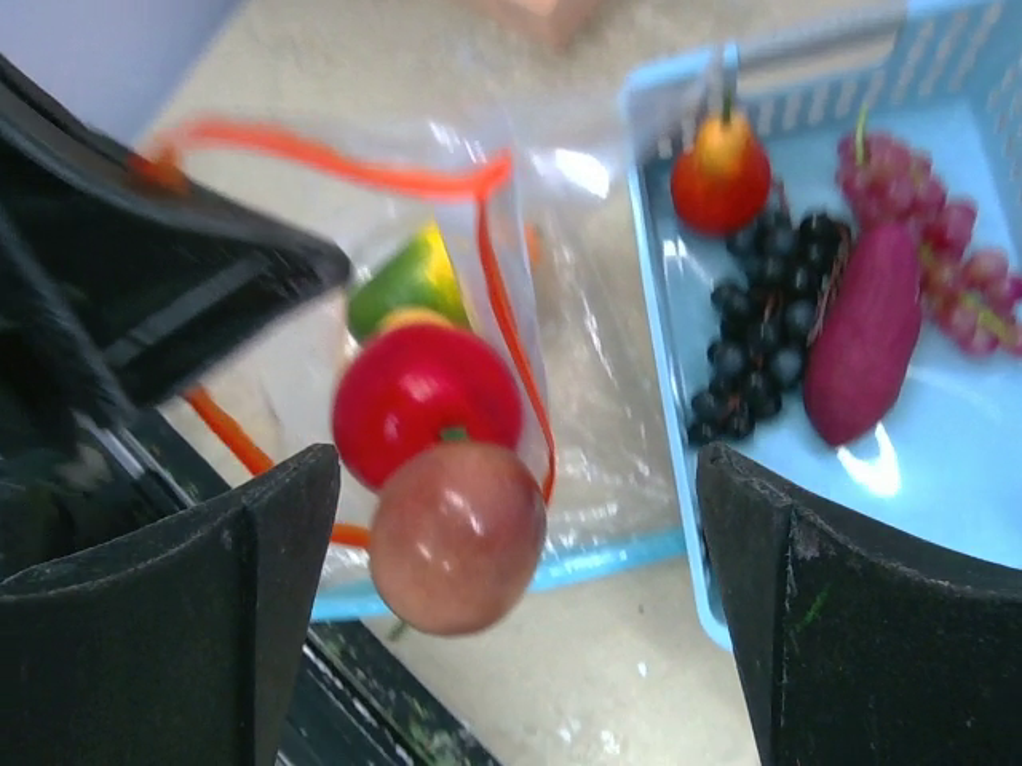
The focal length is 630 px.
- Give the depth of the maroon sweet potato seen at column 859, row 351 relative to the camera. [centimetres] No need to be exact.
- 31 centimetres
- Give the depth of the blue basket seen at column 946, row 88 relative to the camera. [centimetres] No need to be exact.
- 35 centimetres
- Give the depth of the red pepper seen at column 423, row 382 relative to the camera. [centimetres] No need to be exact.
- 24 centimetres
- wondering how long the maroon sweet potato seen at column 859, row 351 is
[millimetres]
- 114 millimetres
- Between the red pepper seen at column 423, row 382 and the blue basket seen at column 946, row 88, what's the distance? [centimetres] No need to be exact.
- 35 centimetres
